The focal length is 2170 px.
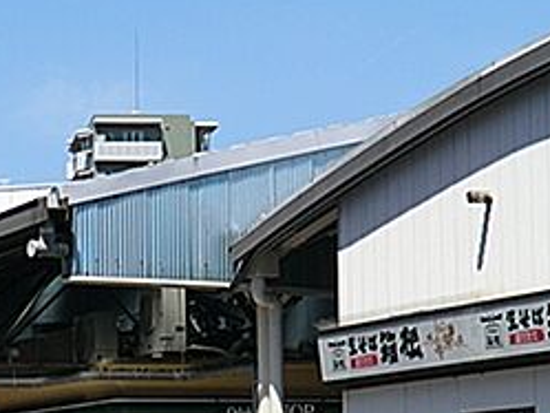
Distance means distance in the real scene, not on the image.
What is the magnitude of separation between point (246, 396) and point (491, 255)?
894cm

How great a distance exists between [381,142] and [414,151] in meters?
0.43

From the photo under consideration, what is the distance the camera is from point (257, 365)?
28932 millimetres

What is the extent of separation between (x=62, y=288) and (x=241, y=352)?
9.25 ft

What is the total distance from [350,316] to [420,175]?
237 centimetres

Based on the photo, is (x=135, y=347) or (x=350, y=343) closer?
(x=350, y=343)

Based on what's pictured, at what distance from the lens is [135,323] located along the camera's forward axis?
3220 centimetres

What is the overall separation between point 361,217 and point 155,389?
643cm

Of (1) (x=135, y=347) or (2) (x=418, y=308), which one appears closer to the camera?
(2) (x=418, y=308)

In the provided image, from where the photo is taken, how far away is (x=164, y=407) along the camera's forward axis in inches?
1279

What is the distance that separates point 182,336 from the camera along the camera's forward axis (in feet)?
104

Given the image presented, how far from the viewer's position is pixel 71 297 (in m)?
32.5

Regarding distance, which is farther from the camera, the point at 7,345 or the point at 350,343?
the point at 7,345

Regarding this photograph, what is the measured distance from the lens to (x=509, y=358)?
934 inches

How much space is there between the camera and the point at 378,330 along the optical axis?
2622cm

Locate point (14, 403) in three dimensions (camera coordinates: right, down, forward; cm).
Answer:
(-438, 330, 3628)

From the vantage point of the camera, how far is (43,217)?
89.9 feet

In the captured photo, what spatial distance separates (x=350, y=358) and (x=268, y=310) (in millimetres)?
2229

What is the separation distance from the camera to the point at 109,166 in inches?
1968

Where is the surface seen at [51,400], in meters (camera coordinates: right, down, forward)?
(-3.58, 3.12, 34.67)

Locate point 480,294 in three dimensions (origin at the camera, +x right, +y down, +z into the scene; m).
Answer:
(2.33, 1.00, 24.68)
